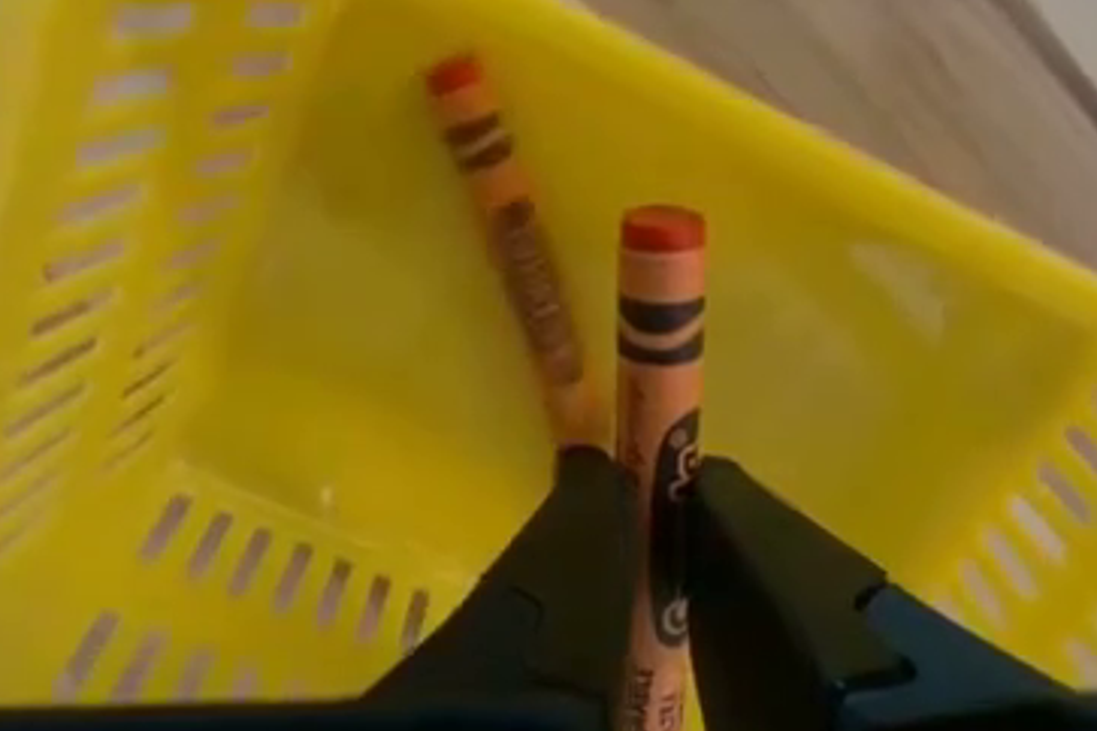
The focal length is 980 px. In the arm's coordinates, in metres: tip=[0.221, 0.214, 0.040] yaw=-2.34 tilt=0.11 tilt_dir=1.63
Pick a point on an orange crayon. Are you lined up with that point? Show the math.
Orange crayon: pixel (651, 360)
Going straight down, the gripper lands at: (670, 310)
Gap right in the image ≈ -0.003 m
Gap up in the image ≈ 0.020 m (as if seen from straight overhead; perspective puts the point's pixel below the landing spot)
Image right, in the arm's axes = (cos(yaw), sin(yaw)) = (cos(-2.34), sin(-2.34)) = (-0.696, -0.718)
Image up, in the arm's axes = (-sin(yaw), cos(yaw)) = (0.718, -0.696)
Move = gap right * image right + gap up * image up = -0.003 * (-0.696, -0.718) + 0.020 * (0.718, -0.696) = (0.016, -0.012) m
New position = tip + move = (0.221, 0.214) + (0.016, -0.012) = (0.237, 0.202) m
Distance to move = sqrt(0.016^2 + (-0.012)^2) = 0.02000 m
Lined up (within 0.02 m)? 0.02000 >= 0.02, so no
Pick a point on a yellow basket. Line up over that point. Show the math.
Yellow basket: pixel (107, 303)
Going straight down, the gripper lands at: (670, 310)
Gap right in the image ≈ -0.070 m
Gap up in the image ≈ 0.015 m
Image right, in the arm's axes = (cos(yaw), sin(yaw)) = (cos(-2.34), sin(-2.34)) = (-0.696, -0.718)
Image up, in the arm's axes = (-sin(yaw), cos(yaw)) = (0.718, -0.696)
Move = gap right * image right + gap up * image up = -0.070 * (-0.696, -0.718) + 0.015 * (0.718, -0.696) = (0.059, 0.040) m
New position = tip + move = (0.221, 0.214) + (0.059, 0.040) = (0.280, 0.254) m
Distance to move = sqrt(0.059^2 + 0.040^2) = 0.071 m
Lined up already (within 0.02 m)? 0.071 >= 0.02, so no
